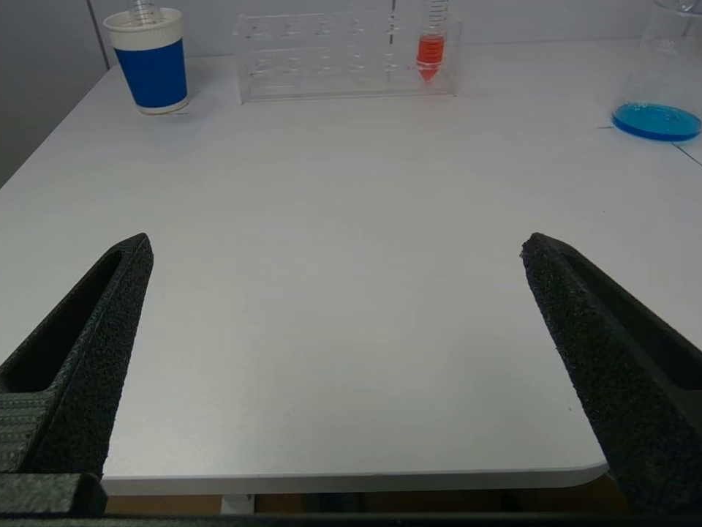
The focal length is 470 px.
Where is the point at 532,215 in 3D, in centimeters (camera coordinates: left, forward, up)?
(-13.4, 36.7, 3.6)

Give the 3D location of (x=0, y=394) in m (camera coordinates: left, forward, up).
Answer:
(0.055, 0.068, -0.021)

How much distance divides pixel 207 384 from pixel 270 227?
5.58 inches

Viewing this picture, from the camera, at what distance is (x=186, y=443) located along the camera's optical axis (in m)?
0.22

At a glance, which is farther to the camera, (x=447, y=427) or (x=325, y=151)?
(x=325, y=151)

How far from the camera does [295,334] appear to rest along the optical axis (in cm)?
27.6

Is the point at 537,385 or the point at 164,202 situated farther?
the point at 164,202

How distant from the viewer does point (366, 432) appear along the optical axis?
0.23m

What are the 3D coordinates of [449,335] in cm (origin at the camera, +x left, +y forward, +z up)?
(-5.5, 27.7, -4.1)

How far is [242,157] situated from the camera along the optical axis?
1.422 feet

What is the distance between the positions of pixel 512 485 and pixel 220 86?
52.7 centimetres

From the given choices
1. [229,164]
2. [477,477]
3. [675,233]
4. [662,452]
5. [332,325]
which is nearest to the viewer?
[662,452]

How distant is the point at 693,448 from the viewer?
0.235 ft

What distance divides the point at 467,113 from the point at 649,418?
0.46 metres

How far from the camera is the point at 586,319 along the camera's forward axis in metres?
0.10

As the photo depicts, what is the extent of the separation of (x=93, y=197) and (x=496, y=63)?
50.4cm

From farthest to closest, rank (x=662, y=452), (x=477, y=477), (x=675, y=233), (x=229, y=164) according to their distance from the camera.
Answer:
(x=229, y=164) → (x=675, y=233) → (x=477, y=477) → (x=662, y=452)

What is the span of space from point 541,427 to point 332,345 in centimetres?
11.2

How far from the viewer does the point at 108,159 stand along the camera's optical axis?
17.04 inches

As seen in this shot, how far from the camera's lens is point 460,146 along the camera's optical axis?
0.45 metres

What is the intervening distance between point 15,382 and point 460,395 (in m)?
0.21

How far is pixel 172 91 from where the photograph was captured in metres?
0.50

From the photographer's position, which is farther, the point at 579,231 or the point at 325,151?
the point at 325,151
